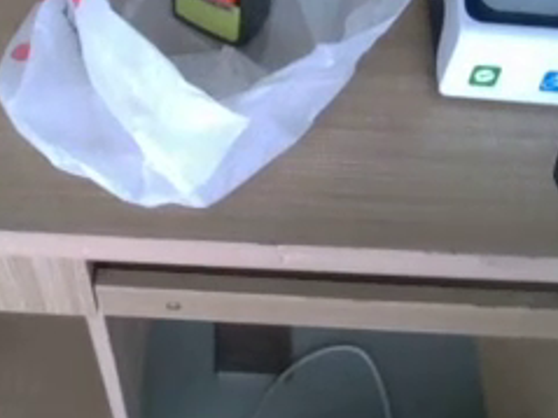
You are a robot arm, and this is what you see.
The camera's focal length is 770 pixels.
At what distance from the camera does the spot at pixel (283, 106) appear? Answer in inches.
16.7 in
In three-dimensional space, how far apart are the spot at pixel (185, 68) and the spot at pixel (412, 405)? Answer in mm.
757 mm
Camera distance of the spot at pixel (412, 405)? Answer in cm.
111.9 cm
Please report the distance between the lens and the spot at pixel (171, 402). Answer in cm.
108.1 cm
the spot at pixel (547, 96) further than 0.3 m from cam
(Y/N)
Y
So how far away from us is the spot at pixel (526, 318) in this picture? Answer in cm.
54.6 cm
